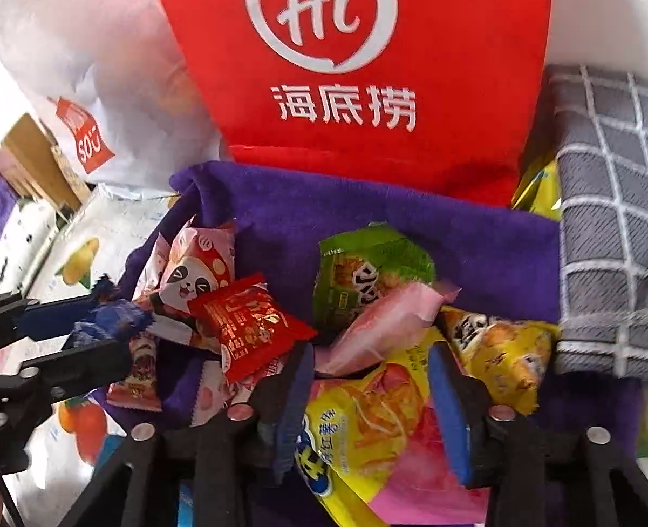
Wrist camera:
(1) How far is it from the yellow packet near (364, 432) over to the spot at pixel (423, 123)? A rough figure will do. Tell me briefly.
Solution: Approximately 158 millimetres.
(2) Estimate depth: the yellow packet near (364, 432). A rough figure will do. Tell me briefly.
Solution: Somewhere near 115 millimetres.
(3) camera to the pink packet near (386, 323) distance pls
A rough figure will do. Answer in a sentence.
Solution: I'd estimate 153 millimetres.
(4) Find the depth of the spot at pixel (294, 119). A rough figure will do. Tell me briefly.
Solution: Estimated at 208 millimetres.
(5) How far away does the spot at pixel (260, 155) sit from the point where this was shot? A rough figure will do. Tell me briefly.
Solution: Depth: 252 millimetres.
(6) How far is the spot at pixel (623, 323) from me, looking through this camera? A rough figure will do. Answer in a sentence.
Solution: The camera is 106 millimetres from the spot at pixel (623, 323).
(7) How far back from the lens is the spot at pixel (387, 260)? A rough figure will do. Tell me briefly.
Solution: About 170 millimetres.
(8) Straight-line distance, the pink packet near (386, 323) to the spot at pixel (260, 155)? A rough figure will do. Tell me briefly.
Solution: Around 170 millimetres.
